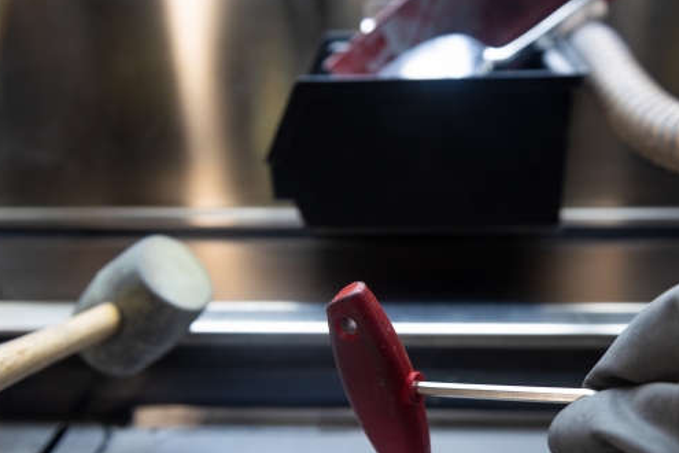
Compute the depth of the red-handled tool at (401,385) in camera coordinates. 12.7 inches.
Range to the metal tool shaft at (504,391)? 11.7 inches.
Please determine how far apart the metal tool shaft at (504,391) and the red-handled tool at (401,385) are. 2.1 inches.
